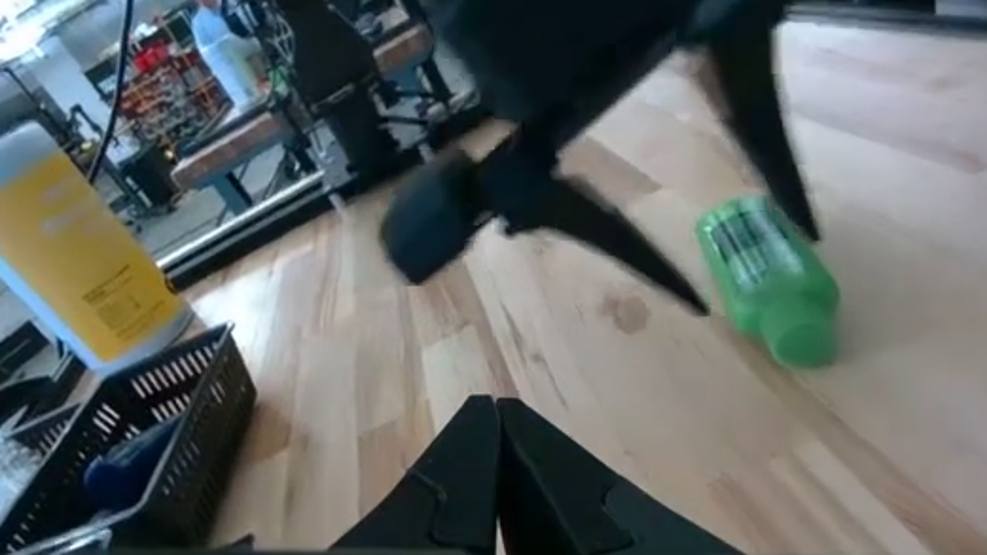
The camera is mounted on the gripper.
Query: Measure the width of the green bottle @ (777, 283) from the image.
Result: 40 millimetres, roughly.
